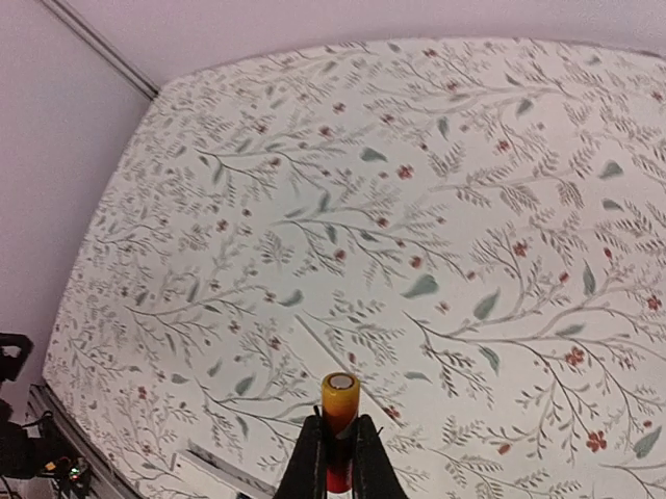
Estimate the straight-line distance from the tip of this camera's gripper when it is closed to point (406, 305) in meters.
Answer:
0.225

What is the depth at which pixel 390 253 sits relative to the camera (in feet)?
1.095

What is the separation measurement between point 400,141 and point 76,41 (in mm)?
726

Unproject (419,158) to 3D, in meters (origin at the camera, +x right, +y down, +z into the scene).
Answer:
(0.090, -0.093, 0.360)

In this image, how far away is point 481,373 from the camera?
0.262 meters

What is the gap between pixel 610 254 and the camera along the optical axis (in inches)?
9.75

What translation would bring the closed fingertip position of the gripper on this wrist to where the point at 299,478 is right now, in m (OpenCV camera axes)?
(-0.009, -0.004, -0.031)

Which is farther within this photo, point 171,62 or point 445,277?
point 171,62

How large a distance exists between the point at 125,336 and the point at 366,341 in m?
0.362

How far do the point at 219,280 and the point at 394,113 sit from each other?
0.287 meters

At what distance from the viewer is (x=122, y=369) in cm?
42.5

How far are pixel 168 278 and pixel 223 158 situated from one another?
18.8 centimetres

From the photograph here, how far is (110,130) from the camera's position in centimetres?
66.7

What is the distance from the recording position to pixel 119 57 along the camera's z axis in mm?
621

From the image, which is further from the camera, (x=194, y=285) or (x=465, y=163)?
(x=194, y=285)

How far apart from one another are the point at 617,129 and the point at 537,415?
29.6 centimetres

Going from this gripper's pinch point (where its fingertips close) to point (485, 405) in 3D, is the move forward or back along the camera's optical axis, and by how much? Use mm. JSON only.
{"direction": "forward", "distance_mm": 157}

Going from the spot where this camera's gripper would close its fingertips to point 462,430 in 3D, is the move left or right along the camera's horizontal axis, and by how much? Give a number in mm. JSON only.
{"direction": "right", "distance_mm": 103}

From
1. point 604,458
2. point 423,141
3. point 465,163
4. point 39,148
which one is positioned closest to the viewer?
point 604,458

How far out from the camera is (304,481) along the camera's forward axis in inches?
2.42

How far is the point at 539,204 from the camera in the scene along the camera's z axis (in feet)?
0.955

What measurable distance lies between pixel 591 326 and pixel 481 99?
0.267 meters

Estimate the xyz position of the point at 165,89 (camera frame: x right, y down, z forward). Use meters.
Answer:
(-0.379, -0.354, 0.685)

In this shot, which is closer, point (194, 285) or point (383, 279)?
point (383, 279)

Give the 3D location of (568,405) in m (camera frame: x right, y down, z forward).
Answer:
(0.188, 0.127, 0.222)

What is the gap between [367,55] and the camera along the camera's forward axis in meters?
0.455

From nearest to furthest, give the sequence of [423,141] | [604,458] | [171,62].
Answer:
1. [604,458]
2. [423,141]
3. [171,62]
